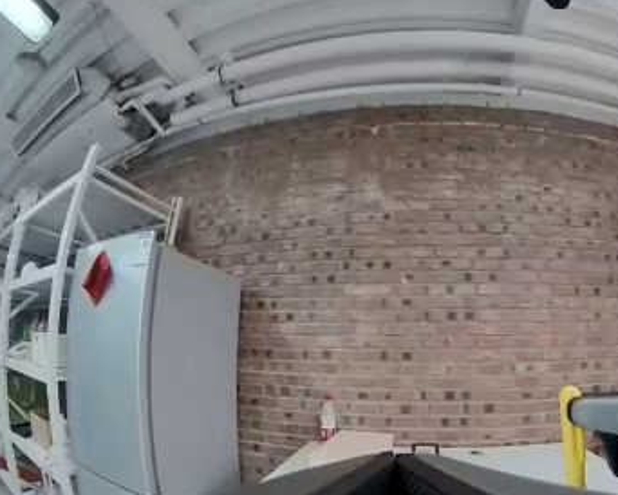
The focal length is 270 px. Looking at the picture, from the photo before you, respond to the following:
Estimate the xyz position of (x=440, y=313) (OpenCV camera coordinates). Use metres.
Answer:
(0.557, 0.270, 1.054)

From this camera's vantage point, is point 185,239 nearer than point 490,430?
No

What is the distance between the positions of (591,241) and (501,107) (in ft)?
3.085

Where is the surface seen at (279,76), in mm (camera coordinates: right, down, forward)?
(-207, -982, 1576)

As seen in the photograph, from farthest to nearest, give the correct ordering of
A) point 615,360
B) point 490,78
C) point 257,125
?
point 257,125, point 490,78, point 615,360

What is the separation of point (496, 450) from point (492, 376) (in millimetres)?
323

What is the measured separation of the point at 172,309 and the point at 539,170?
5.828 feet

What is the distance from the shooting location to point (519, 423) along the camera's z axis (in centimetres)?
75.0

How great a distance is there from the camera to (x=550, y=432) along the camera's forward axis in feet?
2.218

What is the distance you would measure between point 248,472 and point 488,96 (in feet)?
8.000

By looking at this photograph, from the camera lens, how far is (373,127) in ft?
5.047

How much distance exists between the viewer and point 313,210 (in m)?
1.454

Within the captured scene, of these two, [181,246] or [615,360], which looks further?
[181,246]

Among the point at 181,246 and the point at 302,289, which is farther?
the point at 181,246

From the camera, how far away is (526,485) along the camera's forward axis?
38mm

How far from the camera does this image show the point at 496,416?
803 mm

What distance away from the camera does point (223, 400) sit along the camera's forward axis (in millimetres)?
1093

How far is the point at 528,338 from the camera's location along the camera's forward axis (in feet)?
2.860

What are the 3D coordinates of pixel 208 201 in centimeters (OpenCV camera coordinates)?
(-60.9, -28.9, 174.7)

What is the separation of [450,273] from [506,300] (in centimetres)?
28.5

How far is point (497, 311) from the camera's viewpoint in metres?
0.964

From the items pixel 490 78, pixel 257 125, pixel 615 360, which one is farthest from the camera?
pixel 257 125

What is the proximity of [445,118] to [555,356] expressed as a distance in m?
1.393
